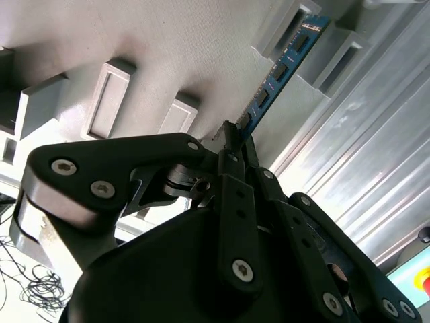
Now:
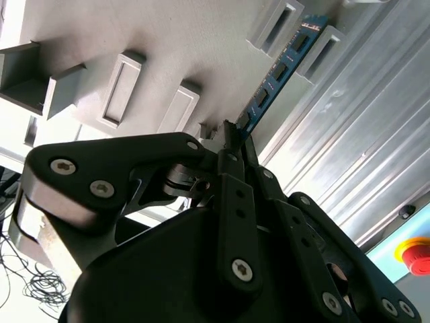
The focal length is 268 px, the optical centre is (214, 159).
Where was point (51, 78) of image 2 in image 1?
[23, 92]
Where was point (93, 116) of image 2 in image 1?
[77, 132]
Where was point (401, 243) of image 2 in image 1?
[422, 270]
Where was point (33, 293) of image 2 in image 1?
[30, 298]
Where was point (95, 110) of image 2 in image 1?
[78, 125]
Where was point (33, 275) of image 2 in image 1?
[30, 281]
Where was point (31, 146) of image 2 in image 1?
[11, 163]
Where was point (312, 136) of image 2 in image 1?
[324, 153]
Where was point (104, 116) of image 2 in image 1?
[89, 133]
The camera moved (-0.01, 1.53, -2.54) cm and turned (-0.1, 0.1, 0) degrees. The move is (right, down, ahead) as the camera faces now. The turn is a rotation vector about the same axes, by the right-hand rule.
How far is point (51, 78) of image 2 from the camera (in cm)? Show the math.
Same point in image 1: (23, 92)
Lens distortion: small
Corrected for the turn = (23, 92) rotated by (0.1, -0.1, 0) degrees = (22, 91)
Shift in x = 22 - 51 = -29 px
Pixels from centre = 22 - 214 = -192 px
Depth = (focal length * move right - pixels from centre * move ahead) / shift = (268 * (-0.01) - (-192) * (-2.54)) / (-29) = (-2.68 - 487.68) / (-29) = -490.36 / (-29) = 16.9 cm
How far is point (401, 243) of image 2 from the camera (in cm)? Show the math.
Same point in image 1: (422, 270)
Lens distortion: small
Corrected for the turn = (422, 270) rotated by (0.1, -0.1, 0) degrees = (421, 269)
Shift in y = 269 - 243 = 26 px
Pixels from centre = 269 - 159 = 110 px
Depth = (focal length * move down - pixels from centre * move ahead) / shift = (268 * 1.53 - 110 * (-2.54)) / 26 = (410.04 - (-279.4)) / 26 = 689.44 / 26 = 26.5 cm
